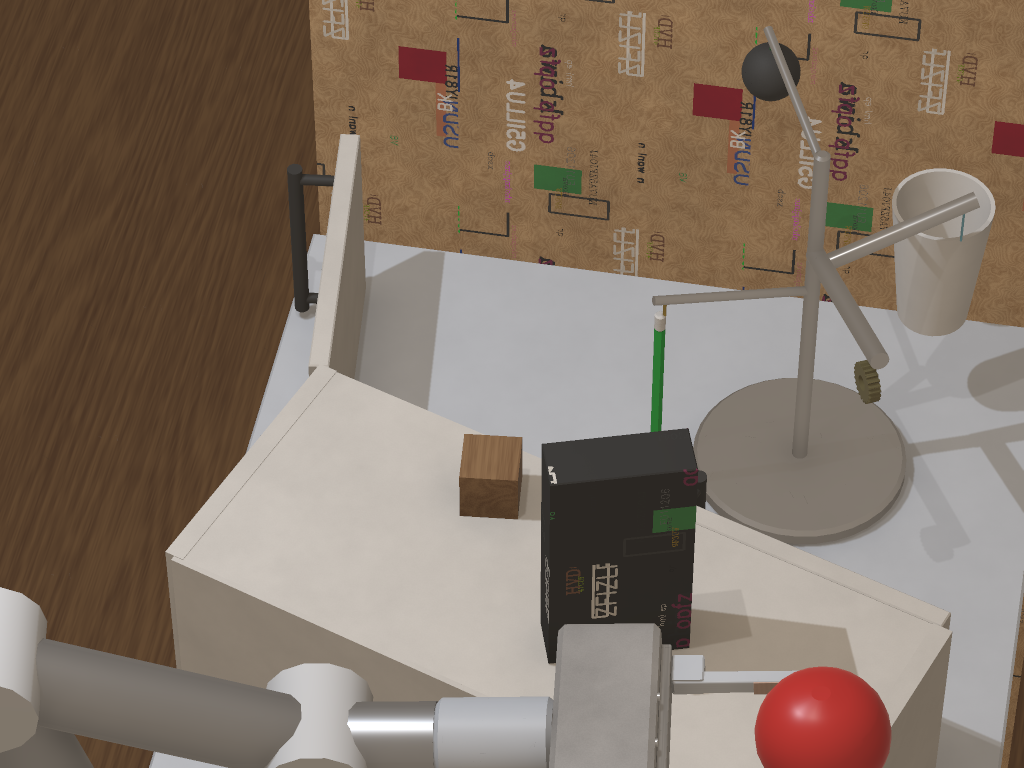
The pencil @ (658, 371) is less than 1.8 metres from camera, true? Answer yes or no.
No.
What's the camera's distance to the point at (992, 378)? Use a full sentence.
The distance from the camera to the point at (992, 378) comes out to 2.96 metres.
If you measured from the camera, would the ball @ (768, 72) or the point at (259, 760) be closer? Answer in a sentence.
The nearer to the camera, of the ball @ (768, 72) and the point at (259, 760), is the point at (259, 760).
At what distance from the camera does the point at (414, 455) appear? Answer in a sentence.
Looking through the camera, the point at (414, 455) is about 2.69 metres away.
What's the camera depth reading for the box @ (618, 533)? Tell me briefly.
The scene depth at the box @ (618, 533) is 2.49 metres.
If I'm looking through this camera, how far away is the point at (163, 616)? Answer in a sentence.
In this image, the depth of the point at (163, 616) is roughly 3.90 metres.
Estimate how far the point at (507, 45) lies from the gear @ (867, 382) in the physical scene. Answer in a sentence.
Between the gear @ (867, 382) and the point at (507, 45), the distance is 0.46 metres.
